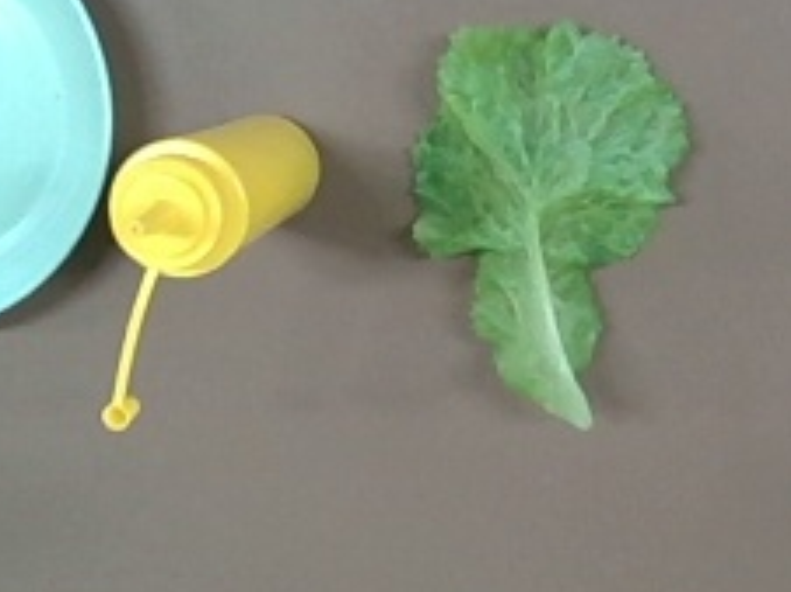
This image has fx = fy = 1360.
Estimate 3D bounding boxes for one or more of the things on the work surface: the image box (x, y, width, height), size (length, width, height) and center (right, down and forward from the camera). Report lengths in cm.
- yellow squeeze bottle: [102, 116, 216, 315]; [9.3, 4.6, 15.4]; [-6.0, -2.2, 53.9] cm
- green lettuce leaf: [413, 25, 277, 402]; [15.2, 10.8, 3.8]; [5.8, -3.9, 57.7] cm

